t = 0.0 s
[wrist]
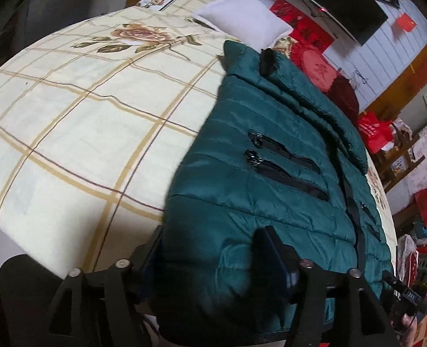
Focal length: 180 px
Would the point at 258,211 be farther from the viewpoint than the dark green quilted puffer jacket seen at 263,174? No
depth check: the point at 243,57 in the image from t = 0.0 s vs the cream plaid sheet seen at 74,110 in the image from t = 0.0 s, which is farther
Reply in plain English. That's the point at 243,57 in the image from t = 0.0 s.
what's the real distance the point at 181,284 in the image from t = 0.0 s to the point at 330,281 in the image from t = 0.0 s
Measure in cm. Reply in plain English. I'd say 7.6 centimeters.
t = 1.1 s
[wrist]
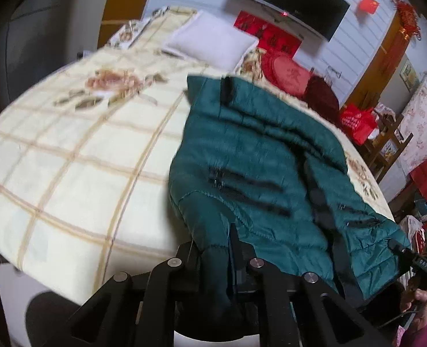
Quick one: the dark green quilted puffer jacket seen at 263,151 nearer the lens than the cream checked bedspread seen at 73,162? No
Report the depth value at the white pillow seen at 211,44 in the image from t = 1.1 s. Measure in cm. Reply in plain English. The depth is 69.2 centimeters.
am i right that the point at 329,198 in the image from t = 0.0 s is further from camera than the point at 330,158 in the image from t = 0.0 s No
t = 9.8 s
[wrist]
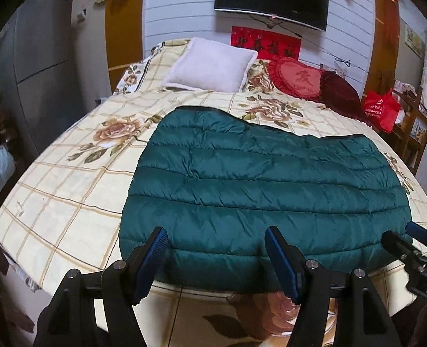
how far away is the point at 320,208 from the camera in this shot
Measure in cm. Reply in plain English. The point at 320,208 sits about 15.9 centimeters away.
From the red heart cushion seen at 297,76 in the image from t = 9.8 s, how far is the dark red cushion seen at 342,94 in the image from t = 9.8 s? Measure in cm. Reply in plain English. My estimate is 37.1 centimeters.
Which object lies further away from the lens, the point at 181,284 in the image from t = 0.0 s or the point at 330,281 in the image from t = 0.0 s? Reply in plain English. The point at 181,284 in the image from t = 0.0 s is the more distant one.
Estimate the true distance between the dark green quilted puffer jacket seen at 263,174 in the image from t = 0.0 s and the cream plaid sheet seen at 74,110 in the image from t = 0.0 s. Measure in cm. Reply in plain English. They're about 20.4 centimeters apart.
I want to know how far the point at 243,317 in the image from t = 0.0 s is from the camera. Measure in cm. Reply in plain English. Roughly 7.5 centimeters from the viewpoint.
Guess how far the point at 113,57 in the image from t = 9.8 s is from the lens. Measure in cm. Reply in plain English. 100.7 centimeters from the camera.
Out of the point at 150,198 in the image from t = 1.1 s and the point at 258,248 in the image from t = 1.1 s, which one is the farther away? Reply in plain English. Farther: the point at 150,198 in the image from t = 1.1 s
